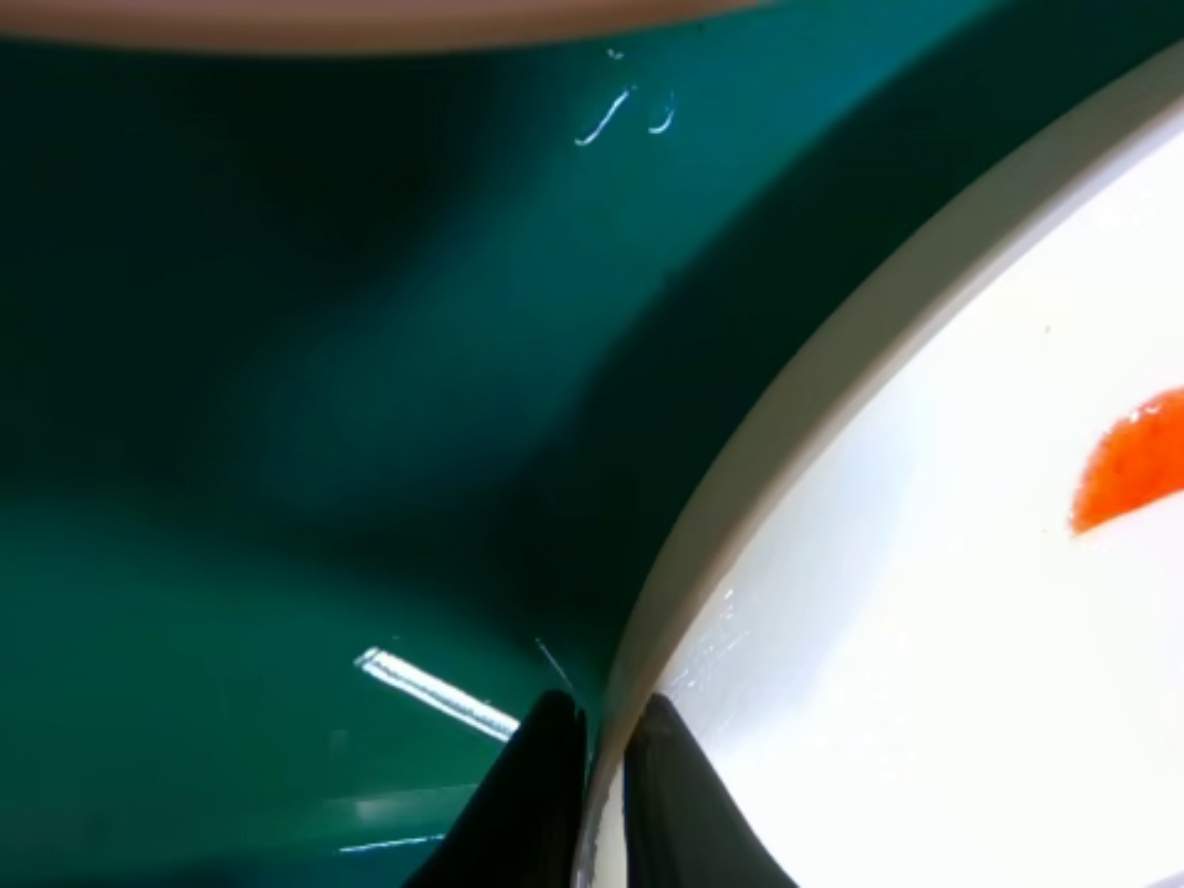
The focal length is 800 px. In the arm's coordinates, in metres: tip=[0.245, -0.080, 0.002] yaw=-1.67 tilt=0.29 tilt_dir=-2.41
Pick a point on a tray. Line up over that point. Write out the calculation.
Tray: pixel (181, 445)
Spot straight below the gripper: (577, 654)
Offset right in the image ≈ -0.038 m
Offset up in the image ≈ 0.037 m
Image right, in the arm's axes = (cos(yaw), sin(yaw)) = (cos(-1.67), sin(-1.67)) = (-0.099, -0.995)
Image up, in the arm's axes = (-sin(yaw), cos(yaw)) = (0.995, -0.099)
Move = offset right × image right + offset up × image up = -0.038 × (-0.099, -0.995) + 0.037 × (0.995, -0.099) = (0.041, 0.034) m
New position = tip + move = (0.245, -0.080) + (0.041, 0.034) = (0.286, -0.046) m
Distance to move = √(0.041² + 0.034²) = 0.053 m
Lined up before the move (within 0.02 m)? 0.053 ≥ 0.02, so no
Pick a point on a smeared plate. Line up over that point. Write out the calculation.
Smeared plate: pixel (1044, 615)
Spot straight below the gripper: (577, 654)
Offset right in the image ≈ 0.068 m
Offset up in the image ≈ -0.003 m
Image right, in the arm's axes = (cos(yaw), sin(yaw)) = (cos(-1.67), sin(-1.67)) = (-0.099, -0.995)
Image up, in the arm's axes = (-sin(yaw), cos(yaw)) = (0.995, -0.099)
Move = offset right × image right + offset up × image up = 0.068 × (-0.099, -0.995) + (-0.003) × (0.995, -0.099) = (-0.010, -0.067) m
New position = tip + move = (0.245, -0.080) + (-0.010, -0.067) = (0.235, -0.147) m
Distance to move = √((-0.010)² + (-0.067)²) = 0.068 m
Lined up before the move (within 0.02 m)? 0.068 ≥ 0.02, so no
